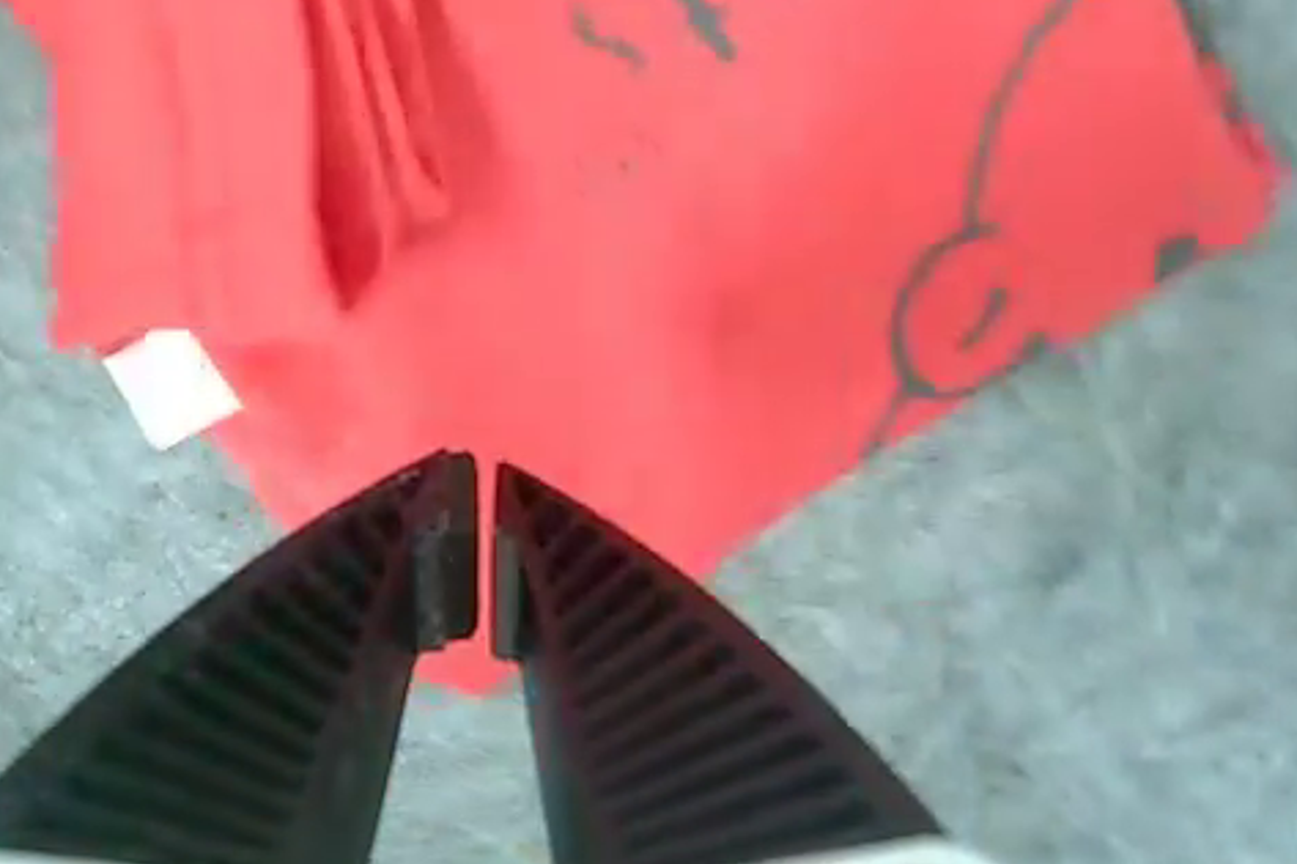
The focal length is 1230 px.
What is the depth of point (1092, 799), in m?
0.24
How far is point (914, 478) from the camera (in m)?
0.21
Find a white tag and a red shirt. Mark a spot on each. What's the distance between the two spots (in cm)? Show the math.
White tag: at (171, 388), depth ≈ 20.5 cm
Red shirt: at (760, 176), depth ≈ 18.5 cm
Difference in the image plane ≈ 10.0 cm
Depth difference = 20.5 - 18.5 = 2.0 cm
Distance = sqrt(difference in the image plane^2 + depth difference^2) = sqrt(10.0^2 + 2.0^2) = 10.2 cm
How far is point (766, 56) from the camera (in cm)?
17.7
